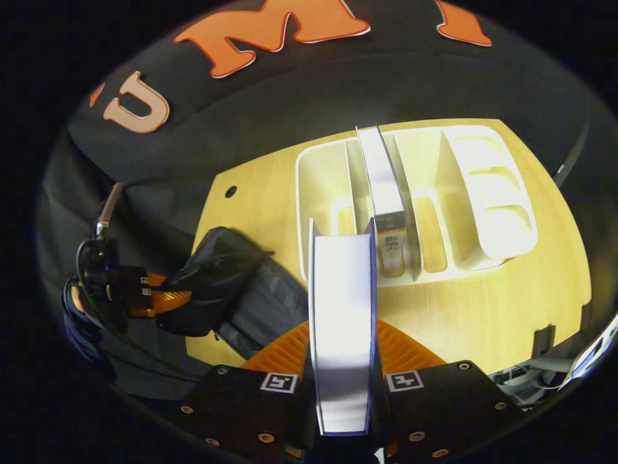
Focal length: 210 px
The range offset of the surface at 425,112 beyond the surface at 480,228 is 24.1 centimetres.
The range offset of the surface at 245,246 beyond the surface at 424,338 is 23.7 centimetres.
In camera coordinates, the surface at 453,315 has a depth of 26.7 centimetres.
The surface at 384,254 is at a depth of 26.8 centimetres.
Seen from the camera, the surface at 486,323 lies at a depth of 22.8 centimetres.
